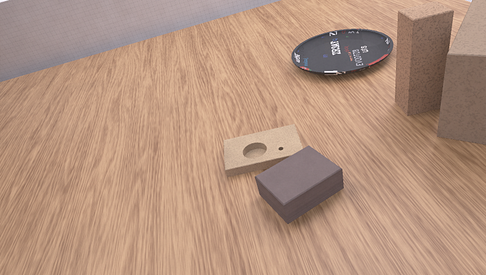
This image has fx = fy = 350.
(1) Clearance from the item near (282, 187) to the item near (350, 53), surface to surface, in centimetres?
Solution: 15.5
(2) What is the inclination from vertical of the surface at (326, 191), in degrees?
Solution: 0
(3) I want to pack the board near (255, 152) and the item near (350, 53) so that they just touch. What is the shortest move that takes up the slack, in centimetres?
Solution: 10.6
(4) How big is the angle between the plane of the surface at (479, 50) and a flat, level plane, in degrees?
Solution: 0
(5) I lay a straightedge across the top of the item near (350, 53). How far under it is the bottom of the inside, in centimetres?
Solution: 1.0
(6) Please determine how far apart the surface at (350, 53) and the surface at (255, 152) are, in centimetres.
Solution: 22.5
